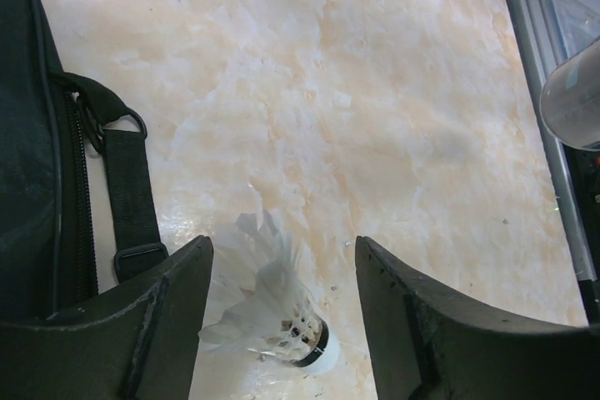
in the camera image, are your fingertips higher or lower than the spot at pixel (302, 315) higher
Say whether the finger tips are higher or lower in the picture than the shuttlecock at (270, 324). higher
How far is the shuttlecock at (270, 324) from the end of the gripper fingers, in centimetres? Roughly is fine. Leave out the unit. 4
